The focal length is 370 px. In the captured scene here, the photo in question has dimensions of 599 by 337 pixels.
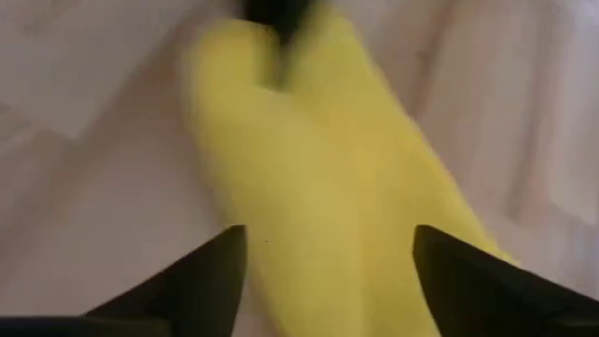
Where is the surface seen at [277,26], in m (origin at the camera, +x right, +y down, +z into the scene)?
(-0.009, -0.058, 0.150)

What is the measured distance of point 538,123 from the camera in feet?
0.756

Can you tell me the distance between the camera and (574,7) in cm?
28.0

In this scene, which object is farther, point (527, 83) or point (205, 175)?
point (527, 83)

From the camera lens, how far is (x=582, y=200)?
0.717 feet

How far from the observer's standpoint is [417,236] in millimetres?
105

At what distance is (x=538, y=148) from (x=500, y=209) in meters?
0.055

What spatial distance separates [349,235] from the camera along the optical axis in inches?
6.79

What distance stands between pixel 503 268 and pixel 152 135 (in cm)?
14.7

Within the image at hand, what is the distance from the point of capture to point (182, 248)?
154 mm

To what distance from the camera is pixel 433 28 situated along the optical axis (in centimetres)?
23.5

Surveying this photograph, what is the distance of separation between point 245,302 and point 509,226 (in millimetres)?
147

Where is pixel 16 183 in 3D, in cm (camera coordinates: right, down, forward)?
(-11.5, 0.6, 14.7)

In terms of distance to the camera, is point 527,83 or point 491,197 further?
point 527,83

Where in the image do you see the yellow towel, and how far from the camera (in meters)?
(327,209), 0.174 meters

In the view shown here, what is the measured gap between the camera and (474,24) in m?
0.246

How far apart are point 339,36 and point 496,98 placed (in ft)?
0.350

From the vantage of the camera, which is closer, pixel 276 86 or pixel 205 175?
pixel 205 175
